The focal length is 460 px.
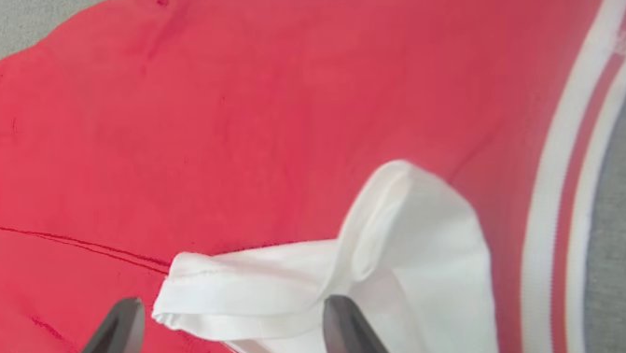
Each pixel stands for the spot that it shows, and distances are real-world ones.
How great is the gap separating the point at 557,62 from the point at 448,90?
0.098 feet

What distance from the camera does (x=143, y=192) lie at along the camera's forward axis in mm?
225

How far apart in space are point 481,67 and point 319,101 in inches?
2.20

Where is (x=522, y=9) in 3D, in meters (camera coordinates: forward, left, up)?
(0.160, -0.062, 0.050)

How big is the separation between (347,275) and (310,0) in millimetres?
116

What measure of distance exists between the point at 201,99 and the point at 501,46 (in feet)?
0.401

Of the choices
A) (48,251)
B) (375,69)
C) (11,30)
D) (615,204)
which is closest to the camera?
(615,204)

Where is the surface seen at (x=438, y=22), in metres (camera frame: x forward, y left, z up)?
(0.171, -0.041, 0.050)

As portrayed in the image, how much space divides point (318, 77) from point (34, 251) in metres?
0.213

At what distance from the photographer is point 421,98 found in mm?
169

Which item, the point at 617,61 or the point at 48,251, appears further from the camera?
the point at 48,251

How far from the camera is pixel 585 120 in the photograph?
14.6cm

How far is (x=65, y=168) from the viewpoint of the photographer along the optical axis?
26.5cm

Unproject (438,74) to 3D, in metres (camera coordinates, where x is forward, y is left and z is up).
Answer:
(0.168, -0.040, 0.033)

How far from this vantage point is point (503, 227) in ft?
0.487

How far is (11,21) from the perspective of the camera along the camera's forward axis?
367mm

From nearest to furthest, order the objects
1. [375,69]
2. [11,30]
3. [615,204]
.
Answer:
[615,204] < [375,69] < [11,30]

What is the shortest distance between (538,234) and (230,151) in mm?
118

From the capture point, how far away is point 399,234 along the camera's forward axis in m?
0.139

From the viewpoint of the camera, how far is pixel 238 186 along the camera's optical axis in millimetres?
196

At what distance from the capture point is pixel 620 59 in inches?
5.73

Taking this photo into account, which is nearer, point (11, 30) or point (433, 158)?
point (433, 158)

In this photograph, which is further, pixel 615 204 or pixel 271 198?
pixel 271 198
